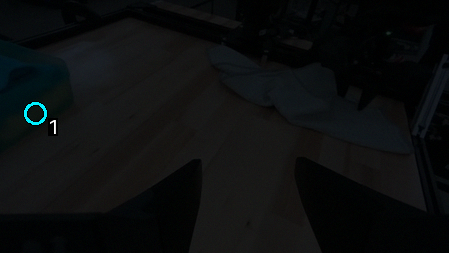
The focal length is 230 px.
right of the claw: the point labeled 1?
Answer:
no
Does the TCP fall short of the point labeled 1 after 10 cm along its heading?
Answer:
yes
